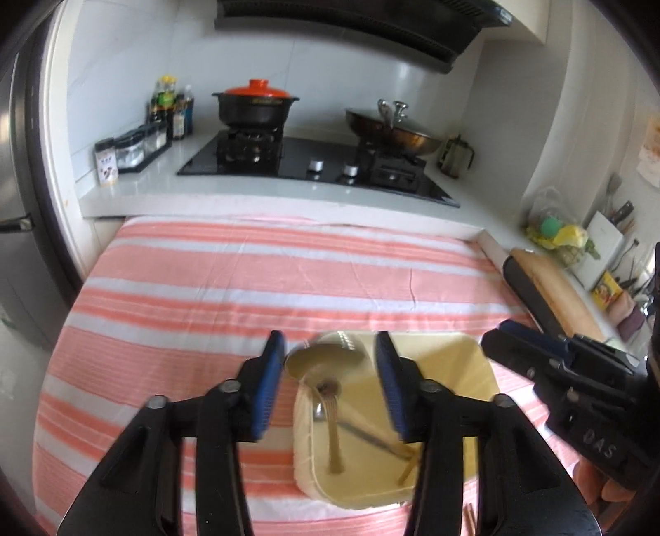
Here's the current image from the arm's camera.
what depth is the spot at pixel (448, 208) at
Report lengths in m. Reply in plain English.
0.630 metres from the camera.
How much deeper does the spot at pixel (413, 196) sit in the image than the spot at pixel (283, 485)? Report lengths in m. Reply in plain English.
I'd say 0.444 metres.
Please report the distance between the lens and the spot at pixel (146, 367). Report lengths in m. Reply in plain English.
0.227 metres or so.
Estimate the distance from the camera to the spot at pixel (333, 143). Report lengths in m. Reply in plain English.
The spot at pixel (333, 143) sits about 0.866 metres away.
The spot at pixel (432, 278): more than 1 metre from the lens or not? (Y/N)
N
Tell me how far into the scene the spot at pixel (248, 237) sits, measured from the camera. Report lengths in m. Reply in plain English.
Somewhere near 0.442 metres.
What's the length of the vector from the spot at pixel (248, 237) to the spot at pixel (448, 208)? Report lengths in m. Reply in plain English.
Just about 0.523 metres.
